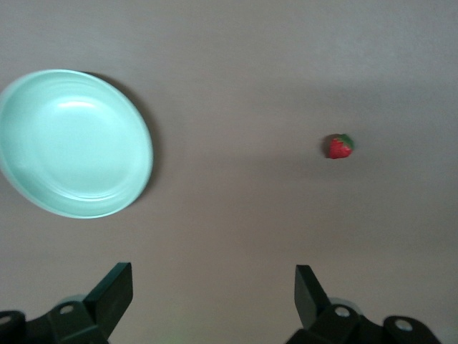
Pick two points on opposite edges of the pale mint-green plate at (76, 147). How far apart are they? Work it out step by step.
True size ≈ 19.7 cm
Endpoints: (76, 72), (76, 217)
Apparent size = 217 - 72 = 145 px
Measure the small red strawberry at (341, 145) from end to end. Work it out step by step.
True size ≈ 3.1 cm
Endpoints: (341, 135), (341, 158)
Apparent size = 158 - 135 = 23 px
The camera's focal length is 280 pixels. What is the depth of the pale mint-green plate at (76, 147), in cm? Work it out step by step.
Depth = focal length * true size / apparent size = 280 * 19.7 / 145 = 38.0 cm
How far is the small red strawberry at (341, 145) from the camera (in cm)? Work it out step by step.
Depth = focal length * true size / apparent size = 280 * 3.1 / 23 = 37.7 cm
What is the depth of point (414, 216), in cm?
44.1
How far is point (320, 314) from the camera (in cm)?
10.7
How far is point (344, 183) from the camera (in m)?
0.42
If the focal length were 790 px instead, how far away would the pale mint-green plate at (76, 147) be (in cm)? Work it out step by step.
Depth = focal length * true size / apparent size = 790 * 19.7 / 145 = 107.3 cm
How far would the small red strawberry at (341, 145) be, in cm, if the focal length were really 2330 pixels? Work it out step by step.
Depth = focal length * true size / apparent size = 2330 * 3.1 / 23 = 314.0 cm
